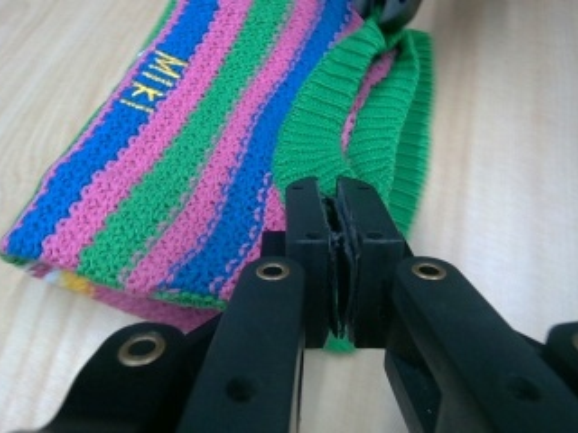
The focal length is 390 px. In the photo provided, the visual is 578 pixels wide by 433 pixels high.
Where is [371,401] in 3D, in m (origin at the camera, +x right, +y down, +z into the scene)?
(0.025, 0.057, 0.119)

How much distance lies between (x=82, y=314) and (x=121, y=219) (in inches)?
1.71

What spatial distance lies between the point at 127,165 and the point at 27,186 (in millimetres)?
78

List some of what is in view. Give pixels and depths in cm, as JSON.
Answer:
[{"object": "green ribbed hem", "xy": [340, 136], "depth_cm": 14.8}]

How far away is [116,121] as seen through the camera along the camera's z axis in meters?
0.144

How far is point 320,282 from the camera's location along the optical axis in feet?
0.276

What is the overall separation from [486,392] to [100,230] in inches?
4.72

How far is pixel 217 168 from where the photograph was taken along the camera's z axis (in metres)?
0.136

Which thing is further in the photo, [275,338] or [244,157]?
[244,157]

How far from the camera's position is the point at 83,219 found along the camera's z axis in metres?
0.127

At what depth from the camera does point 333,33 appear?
0.178 meters

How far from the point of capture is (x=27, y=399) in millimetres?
131

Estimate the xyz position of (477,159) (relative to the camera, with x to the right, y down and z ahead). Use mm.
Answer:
(77, -23, 157)

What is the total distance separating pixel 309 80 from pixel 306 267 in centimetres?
10.4

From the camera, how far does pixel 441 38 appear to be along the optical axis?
7.62 inches

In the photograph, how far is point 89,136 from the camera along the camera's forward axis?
5.51 inches

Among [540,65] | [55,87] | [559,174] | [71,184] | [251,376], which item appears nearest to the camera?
[251,376]

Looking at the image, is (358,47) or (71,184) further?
(358,47)
